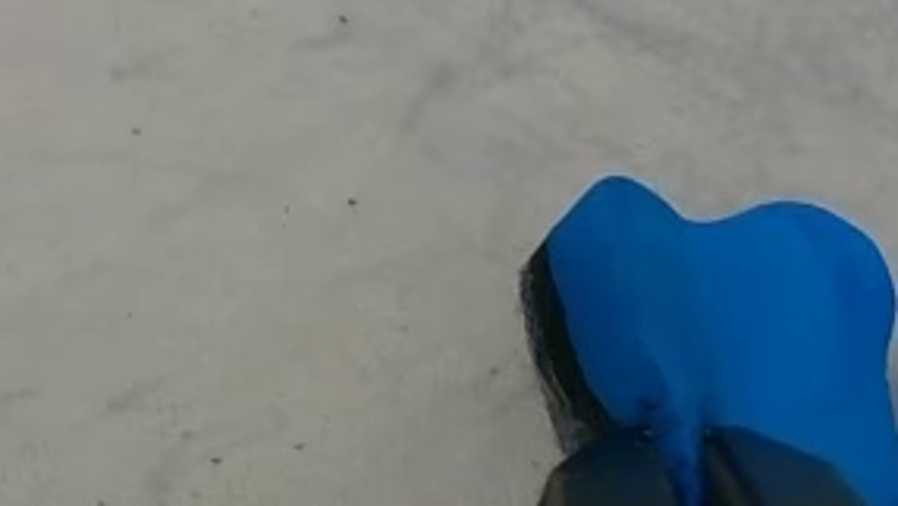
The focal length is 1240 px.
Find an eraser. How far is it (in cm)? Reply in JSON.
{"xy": [745, 331], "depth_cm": 11.4}
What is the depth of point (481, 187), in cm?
14.2
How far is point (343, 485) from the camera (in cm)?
11.7
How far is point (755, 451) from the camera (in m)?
0.09
